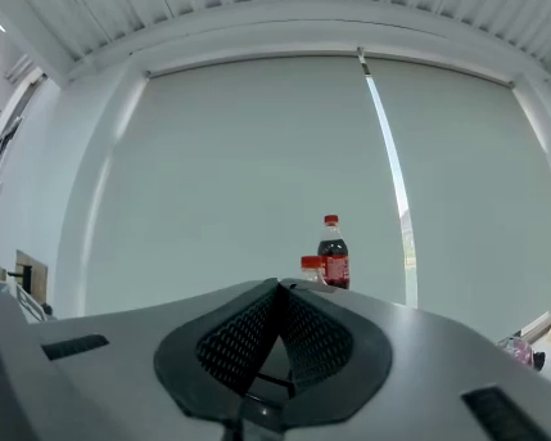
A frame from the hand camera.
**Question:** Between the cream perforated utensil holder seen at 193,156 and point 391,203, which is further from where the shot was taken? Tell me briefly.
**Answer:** I can't tell, because I don't see any cream perforated utensil holder.

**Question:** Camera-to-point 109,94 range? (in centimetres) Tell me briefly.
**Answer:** Its depth is about 90.7 centimeters.

